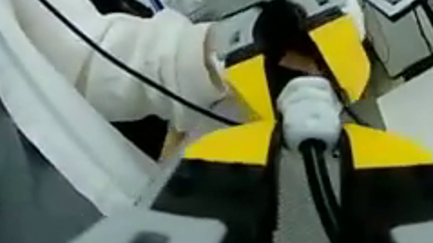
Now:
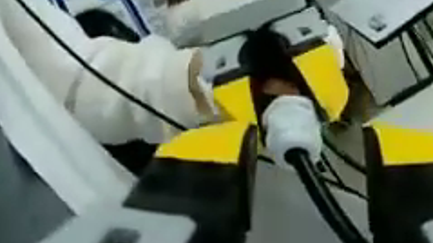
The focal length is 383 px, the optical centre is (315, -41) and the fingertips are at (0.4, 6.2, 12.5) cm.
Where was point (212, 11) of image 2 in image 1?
out of view
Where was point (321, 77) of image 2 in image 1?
[339, 52]
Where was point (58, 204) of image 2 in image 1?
[70, 190]
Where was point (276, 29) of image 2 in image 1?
[292, 0]
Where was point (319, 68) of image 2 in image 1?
[337, 42]
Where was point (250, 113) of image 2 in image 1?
[265, 98]
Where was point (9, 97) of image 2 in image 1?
[18, 83]
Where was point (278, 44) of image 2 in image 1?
[294, 15]
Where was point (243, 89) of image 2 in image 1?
[257, 69]
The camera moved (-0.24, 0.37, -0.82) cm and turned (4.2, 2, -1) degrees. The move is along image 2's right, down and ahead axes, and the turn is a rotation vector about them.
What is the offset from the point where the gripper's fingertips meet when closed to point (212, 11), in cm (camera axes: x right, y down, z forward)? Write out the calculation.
Match in image 1: out of view, so can't triangulate
Estimated depth: about 25.6 cm
Right of the camera: about -7.1 cm
Down from the camera: about 3.6 cm
Offset = (right, down, depth) - fingertips = (-7.1, 3.6, 25.6) - (0.4, 6.2, 12.5) = (-7.5, -2.6, 13.1) cm
Would the fingertips close on that exact spot? no
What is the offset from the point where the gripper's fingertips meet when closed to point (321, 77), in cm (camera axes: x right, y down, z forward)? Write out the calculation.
Match in image 1: (339, 52)
Lens distortion: small
Without the rotation = (339, 52) rotated by (-4.2, -2, 1) degrees = (324, 82)
Shift in y = 82 - 77 = 5 px, too small to triangulate
Estimated depth: about 16.8 cm
Right of the camera = (x - centre x) * depth / focal length = (321 - 315) * 16.8 / 383 = 0.3 cm
Down from the camera = (y - centre y) * depth / focal length = (77 - (-41)) * 16.8 / 383 = 5.2 cm
Offset = (right, down, depth) - fingertips = (0.3, 5.2, 16.8) - (0.4, 6.2, 12.5) = (-0.1, -1.0, 4.3) cm
Would the fingertips close on that exact spot? no
